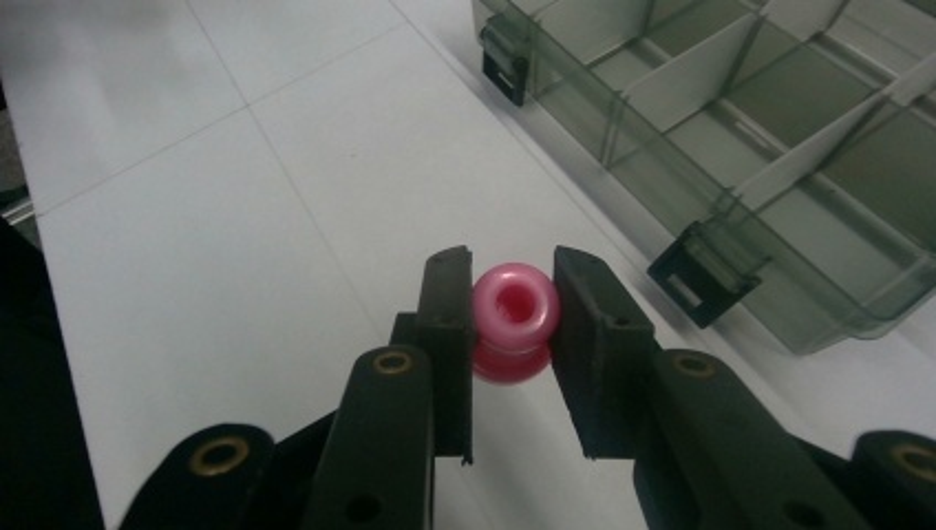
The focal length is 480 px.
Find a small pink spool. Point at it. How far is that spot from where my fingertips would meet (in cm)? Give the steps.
Where the fingertips would meet: at (505, 292), depth ≈ 11.2 cm
Small pink spool: at (515, 299), depth ≈ 9.5 cm
Ahead = object depth - fingertip depth = 9.5 - 11.2 = -1.7 cm
Right of the fingertips ≈ 0.1 cm
Down from the fingertips ≈ 0.0 cm
Distance = √(ahead² + right² + down²) = √((-1.7)² + 0.1² + 0.0²) = 1.7 cm
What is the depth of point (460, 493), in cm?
15.1
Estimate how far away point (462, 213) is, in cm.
19.5
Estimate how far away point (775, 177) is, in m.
0.15
